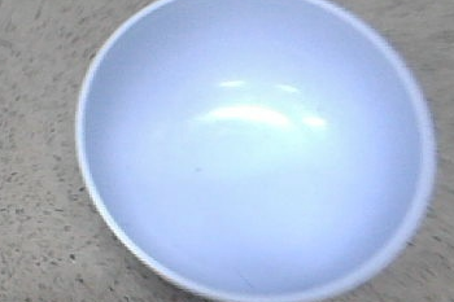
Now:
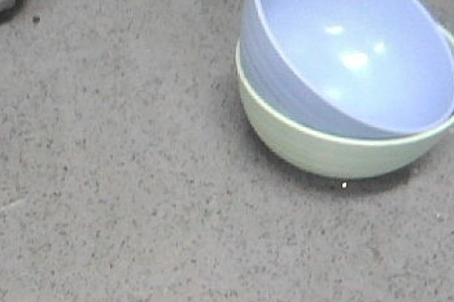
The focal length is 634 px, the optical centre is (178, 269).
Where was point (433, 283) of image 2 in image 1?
out of view
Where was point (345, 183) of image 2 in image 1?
out of view
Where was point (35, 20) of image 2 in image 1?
out of view
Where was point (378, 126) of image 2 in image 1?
out of view
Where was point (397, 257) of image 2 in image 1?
out of view
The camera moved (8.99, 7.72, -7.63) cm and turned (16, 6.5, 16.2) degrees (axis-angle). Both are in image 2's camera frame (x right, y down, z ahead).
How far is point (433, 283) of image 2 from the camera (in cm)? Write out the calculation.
In image 1: out of view, so can't triangulate
Depth by eye ≈ 34.3 cm
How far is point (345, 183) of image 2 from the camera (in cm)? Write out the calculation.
In image 1: out of view, so can't triangulate
Depth by eye ≈ 38.4 cm
